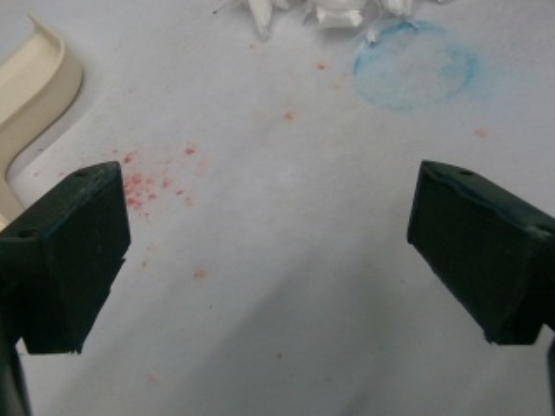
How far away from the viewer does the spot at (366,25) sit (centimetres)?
17.4 centimetres.
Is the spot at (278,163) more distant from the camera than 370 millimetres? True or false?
False.
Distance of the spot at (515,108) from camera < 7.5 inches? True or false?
True.
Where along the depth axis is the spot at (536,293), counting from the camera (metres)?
0.069 metres.
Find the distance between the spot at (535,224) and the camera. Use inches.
2.7 inches.
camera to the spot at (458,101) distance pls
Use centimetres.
14.3 centimetres.
